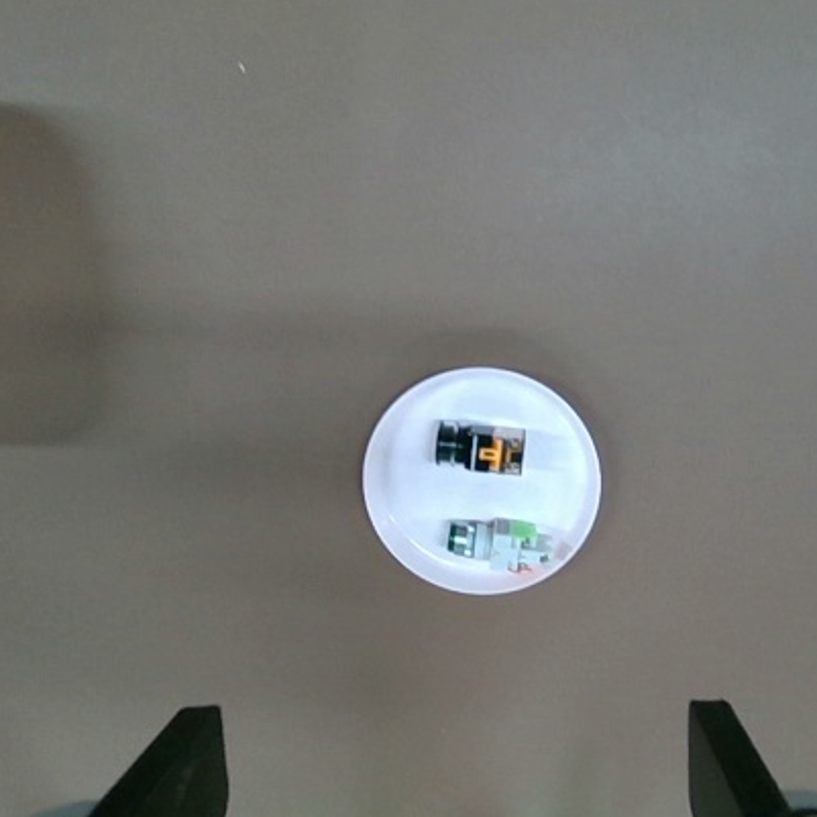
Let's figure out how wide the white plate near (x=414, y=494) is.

0.185 m wide.

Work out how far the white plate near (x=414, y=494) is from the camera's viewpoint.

Estimated at 0.630 m.

